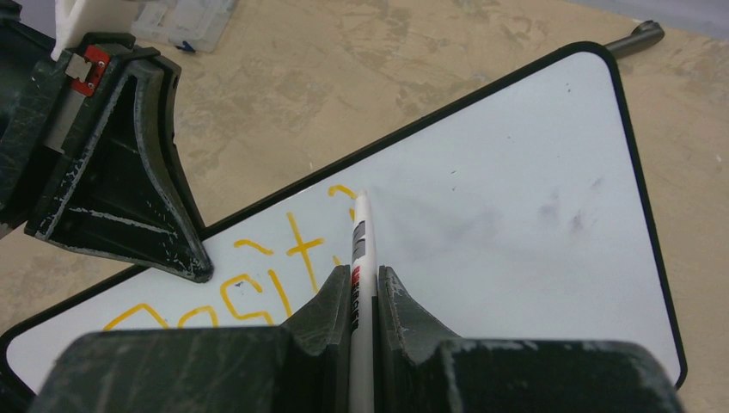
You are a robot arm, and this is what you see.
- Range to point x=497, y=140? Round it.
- Roughly 9 in from the viewpoint.
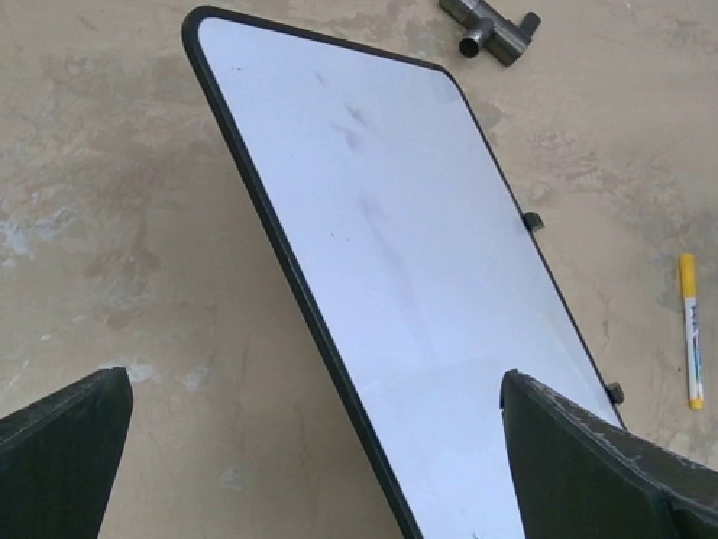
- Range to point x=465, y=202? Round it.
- Roughly 16 in from the viewpoint.
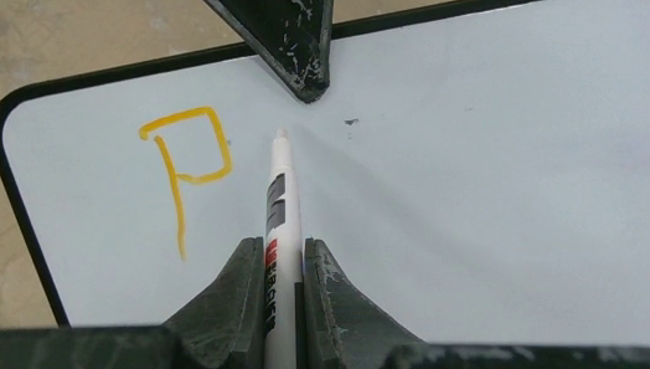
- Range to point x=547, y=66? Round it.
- Roughly 8 in from the viewpoint.
